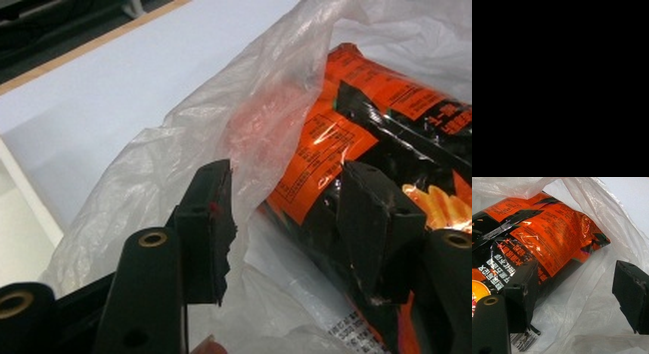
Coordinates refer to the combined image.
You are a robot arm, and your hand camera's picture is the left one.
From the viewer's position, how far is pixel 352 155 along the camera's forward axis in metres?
0.16

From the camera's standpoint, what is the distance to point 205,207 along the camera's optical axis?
0.08m

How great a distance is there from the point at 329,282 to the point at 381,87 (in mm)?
119

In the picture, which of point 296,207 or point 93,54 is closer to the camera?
point 296,207

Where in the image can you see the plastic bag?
(268, 133)

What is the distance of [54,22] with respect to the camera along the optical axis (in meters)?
1.68

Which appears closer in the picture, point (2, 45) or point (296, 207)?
point (296, 207)

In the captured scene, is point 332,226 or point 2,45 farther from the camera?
point 2,45

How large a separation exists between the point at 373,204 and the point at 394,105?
12.0cm

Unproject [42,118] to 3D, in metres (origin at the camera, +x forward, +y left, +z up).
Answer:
(0.297, 0.173, 0.052)

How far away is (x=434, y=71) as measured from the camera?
0.839 feet

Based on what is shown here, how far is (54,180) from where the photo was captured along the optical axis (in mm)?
252

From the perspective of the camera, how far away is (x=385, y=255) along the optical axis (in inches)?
2.90

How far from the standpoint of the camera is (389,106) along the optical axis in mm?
174

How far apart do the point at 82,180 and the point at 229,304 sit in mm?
149

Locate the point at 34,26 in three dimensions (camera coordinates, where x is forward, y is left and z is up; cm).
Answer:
(167.6, 101.3, 76.4)

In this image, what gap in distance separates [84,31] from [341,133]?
1.77 metres

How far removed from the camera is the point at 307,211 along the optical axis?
0.16 meters

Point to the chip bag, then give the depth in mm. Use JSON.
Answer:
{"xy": [447, 148], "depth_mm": 152}
